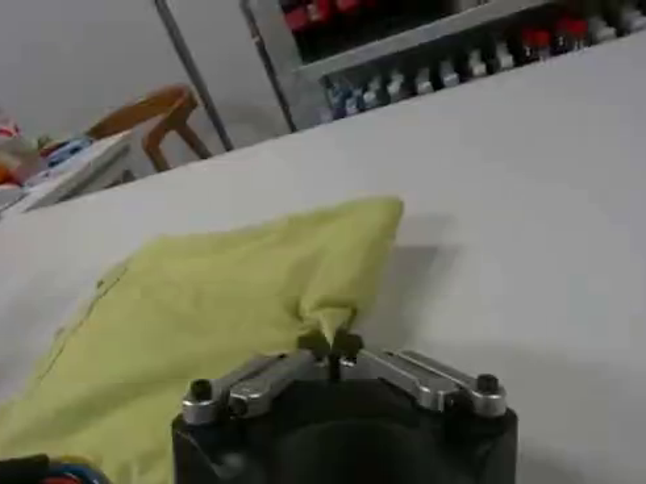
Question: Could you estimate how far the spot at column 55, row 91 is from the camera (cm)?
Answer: ~218 centimetres

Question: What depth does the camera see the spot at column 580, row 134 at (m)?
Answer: ~0.32 metres

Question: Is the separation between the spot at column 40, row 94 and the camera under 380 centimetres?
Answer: yes

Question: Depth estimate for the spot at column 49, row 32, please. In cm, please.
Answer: ~199 centimetres

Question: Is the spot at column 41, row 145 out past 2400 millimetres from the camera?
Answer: no

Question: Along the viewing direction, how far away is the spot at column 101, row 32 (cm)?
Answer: ~193 centimetres

